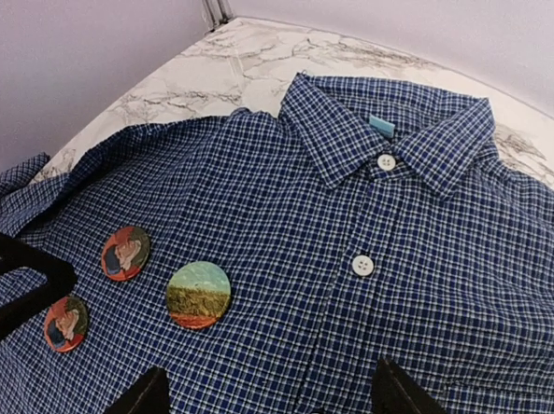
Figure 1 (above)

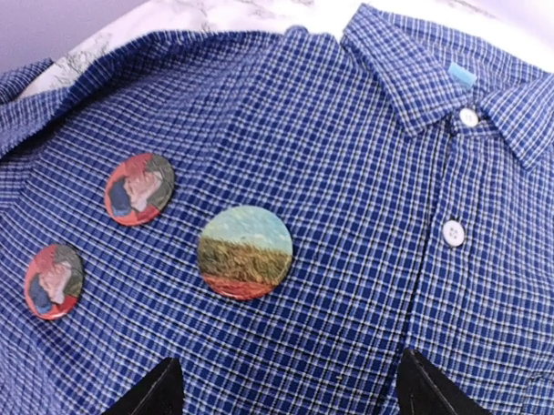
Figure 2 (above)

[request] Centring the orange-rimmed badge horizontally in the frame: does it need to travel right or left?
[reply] right
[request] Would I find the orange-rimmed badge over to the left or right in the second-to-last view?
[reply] left
